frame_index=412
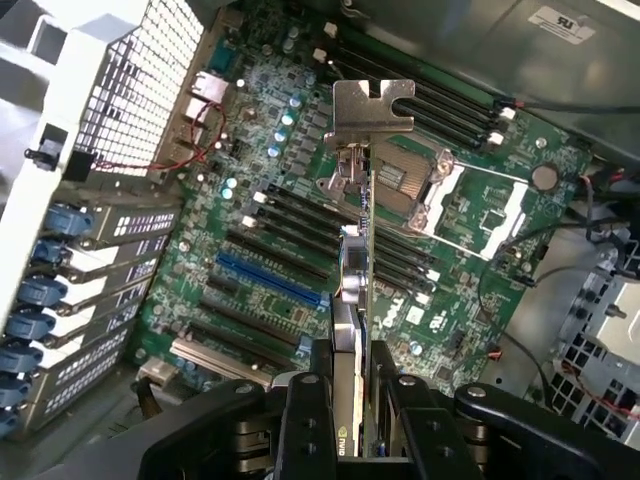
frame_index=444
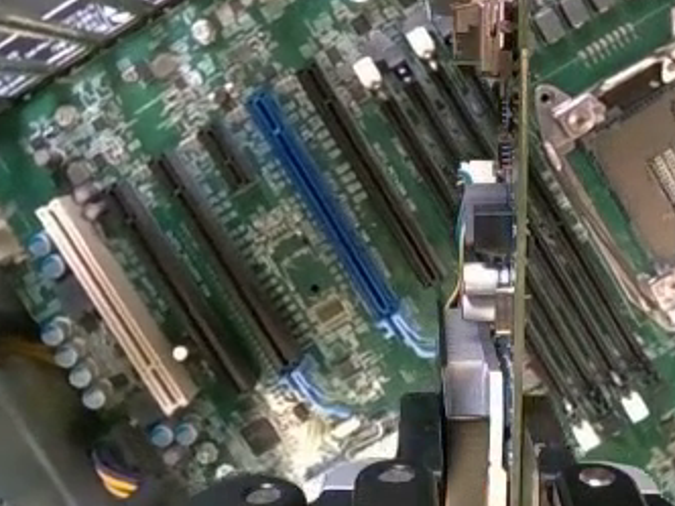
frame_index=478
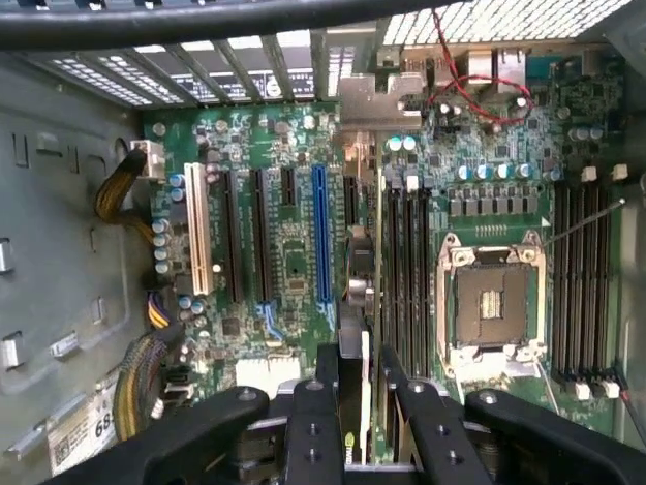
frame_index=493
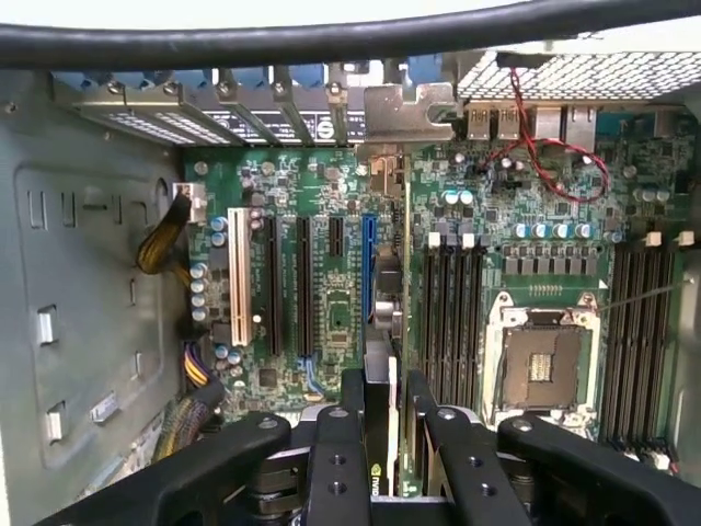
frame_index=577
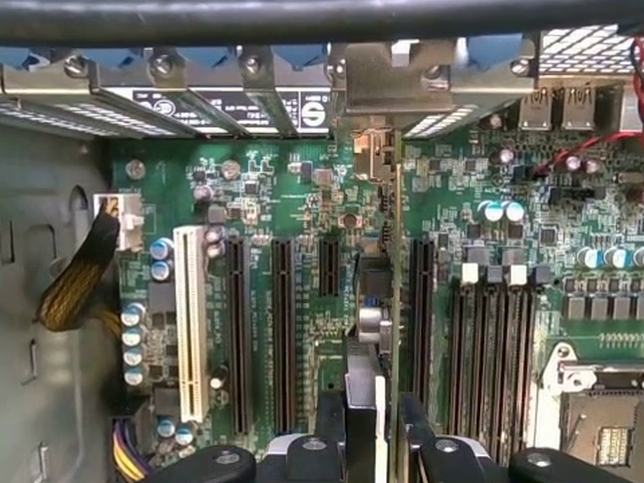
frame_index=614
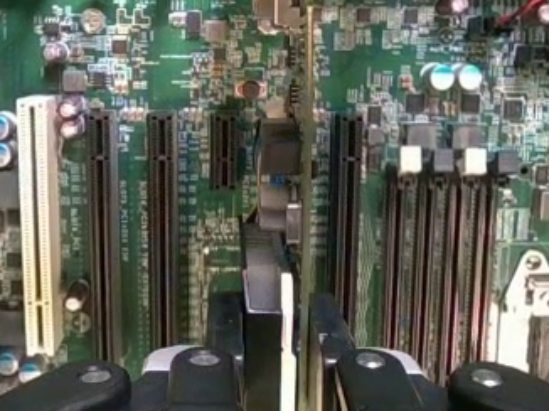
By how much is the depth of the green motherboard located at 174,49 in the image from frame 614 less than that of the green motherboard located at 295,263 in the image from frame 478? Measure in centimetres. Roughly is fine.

6 cm.

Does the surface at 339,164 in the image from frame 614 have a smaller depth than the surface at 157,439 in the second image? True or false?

True.

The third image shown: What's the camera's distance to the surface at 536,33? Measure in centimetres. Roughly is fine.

22 cm.

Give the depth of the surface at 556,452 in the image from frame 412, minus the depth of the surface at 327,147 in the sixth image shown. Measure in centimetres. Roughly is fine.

-14 cm.

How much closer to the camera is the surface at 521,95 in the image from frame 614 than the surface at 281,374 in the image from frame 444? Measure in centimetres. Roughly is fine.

7 cm.

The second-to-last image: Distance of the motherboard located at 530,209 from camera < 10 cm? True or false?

False.

